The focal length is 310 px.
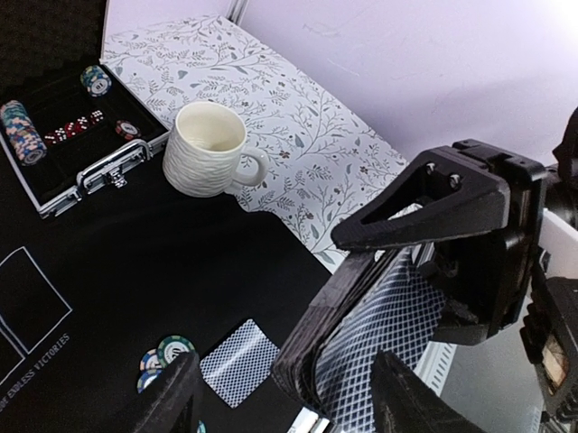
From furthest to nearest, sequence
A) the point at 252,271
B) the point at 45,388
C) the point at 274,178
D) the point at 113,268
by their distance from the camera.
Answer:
the point at 274,178
the point at 252,271
the point at 113,268
the point at 45,388

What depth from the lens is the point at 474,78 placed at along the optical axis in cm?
51.9

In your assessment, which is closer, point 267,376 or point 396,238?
point 396,238

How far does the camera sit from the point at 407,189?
14.8cm

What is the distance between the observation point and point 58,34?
0.973 ft

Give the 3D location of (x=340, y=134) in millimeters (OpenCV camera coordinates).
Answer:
(109, -154, 593)

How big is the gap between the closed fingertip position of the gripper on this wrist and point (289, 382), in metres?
0.009

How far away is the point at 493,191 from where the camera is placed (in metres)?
0.10

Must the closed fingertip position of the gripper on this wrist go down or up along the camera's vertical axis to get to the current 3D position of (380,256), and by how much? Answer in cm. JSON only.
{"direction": "up", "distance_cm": 3.3}

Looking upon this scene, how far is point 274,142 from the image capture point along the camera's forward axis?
1.641 ft

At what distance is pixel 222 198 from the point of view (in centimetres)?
39.7

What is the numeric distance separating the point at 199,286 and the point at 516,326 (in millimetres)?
662

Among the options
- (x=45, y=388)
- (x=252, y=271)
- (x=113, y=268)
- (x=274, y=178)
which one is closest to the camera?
(x=45, y=388)

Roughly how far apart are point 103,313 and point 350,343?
270mm

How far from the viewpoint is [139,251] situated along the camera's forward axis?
31.4cm

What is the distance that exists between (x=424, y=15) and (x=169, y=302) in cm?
68.1

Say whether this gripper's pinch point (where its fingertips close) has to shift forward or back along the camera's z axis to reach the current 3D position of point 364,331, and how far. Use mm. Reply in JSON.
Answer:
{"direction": "forward", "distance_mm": 17}

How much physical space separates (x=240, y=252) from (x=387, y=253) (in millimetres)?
256

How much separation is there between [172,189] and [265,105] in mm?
266

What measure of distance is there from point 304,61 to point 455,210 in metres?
0.73

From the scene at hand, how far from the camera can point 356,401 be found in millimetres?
97

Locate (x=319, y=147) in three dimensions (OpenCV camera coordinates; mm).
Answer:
(59, -117, 542)

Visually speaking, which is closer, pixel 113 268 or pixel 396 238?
pixel 396 238

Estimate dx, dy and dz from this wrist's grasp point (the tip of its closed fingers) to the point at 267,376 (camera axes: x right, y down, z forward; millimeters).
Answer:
(-20, 125, 206)

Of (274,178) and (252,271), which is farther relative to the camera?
(274,178)

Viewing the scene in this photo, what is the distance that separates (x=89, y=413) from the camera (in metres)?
0.21

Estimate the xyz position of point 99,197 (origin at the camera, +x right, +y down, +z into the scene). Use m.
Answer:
(-0.224, -0.018, 0.323)
